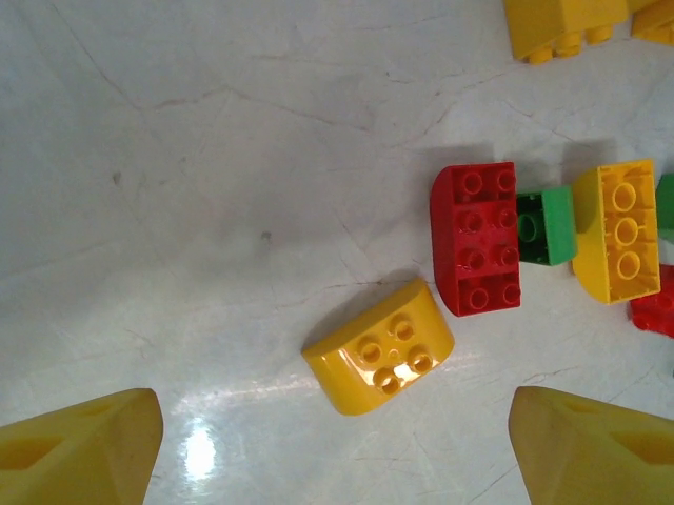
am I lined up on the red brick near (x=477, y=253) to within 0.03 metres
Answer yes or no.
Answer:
No.
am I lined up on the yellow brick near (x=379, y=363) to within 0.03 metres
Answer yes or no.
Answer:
No.
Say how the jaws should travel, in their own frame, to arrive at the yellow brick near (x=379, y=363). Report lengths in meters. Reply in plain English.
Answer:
In gripper coordinates, the offset from the fingertips to the yellow brick near (x=379, y=363) is 0.019 metres right, 0.041 metres down and 0.063 metres forward.
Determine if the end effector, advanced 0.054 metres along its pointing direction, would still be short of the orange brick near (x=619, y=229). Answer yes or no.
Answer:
Yes.
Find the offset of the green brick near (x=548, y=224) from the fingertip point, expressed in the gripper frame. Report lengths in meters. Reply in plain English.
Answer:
Head 0.088 metres right, 0.009 metres up and 0.088 metres forward.
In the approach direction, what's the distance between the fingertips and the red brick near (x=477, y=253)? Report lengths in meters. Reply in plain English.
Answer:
Around 0.086 metres to go.
